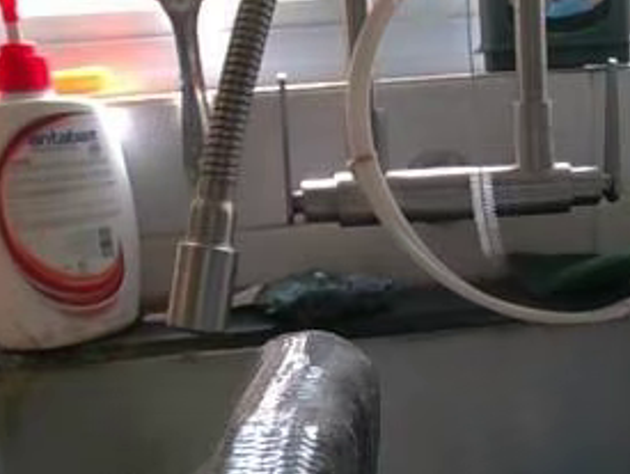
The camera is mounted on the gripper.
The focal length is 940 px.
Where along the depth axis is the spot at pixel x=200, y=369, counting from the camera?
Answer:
The range from the camera to the spot at pixel x=200, y=369 is 504mm.
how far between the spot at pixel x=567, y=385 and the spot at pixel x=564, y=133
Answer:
The estimated distance from the spot at pixel x=564, y=133 to the spot at pixel x=567, y=385 is 146mm.
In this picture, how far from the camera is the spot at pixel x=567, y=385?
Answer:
The depth of the spot at pixel x=567, y=385 is 505mm.
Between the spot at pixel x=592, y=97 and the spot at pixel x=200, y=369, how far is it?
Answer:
Measured in 3D, the distance from the spot at pixel x=200, y=369 to the spot at pixel x=592, y=97 is 271mm.
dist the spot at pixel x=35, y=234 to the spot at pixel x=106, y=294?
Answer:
Between the spot at pixel x=35, y=234 and the spot at pixel x=106, y=294, the distance is 48mm.
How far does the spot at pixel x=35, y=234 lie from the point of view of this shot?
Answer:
Seen from the camera, the spot at pixel x=35, y=234 lies at a depth of 502mm.
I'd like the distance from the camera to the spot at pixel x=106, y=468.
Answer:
The spot at pixel x=106, y=468 appears at a camera distance of 511mm.
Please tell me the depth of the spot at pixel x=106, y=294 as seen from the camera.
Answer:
The spot at pixel x=106, y=294 lies at roughly 518mm from the camera.
